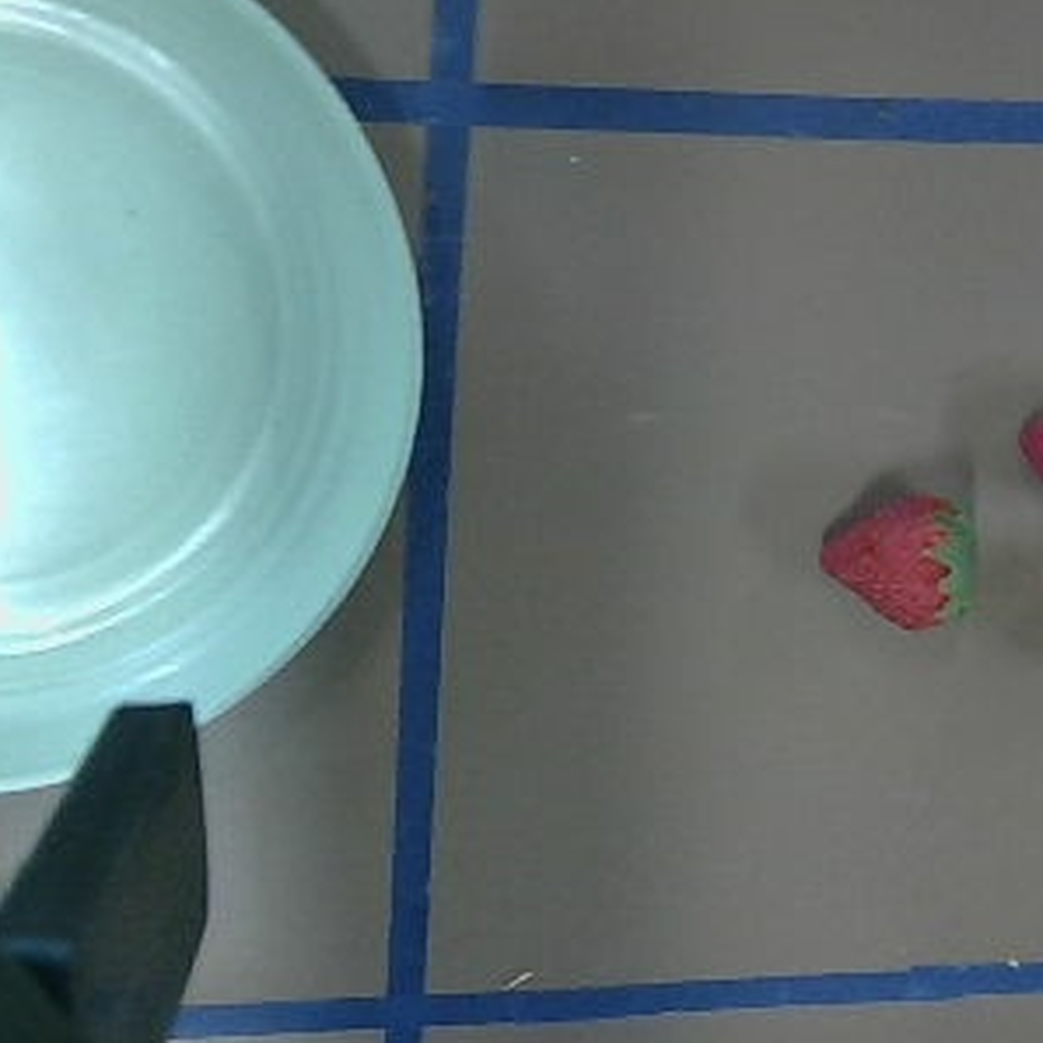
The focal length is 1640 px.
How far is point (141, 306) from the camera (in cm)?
36.3
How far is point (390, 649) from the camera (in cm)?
40.0
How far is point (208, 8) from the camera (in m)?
0.333
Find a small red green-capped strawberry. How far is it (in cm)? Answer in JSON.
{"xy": [904, 558], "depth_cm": 38.4}
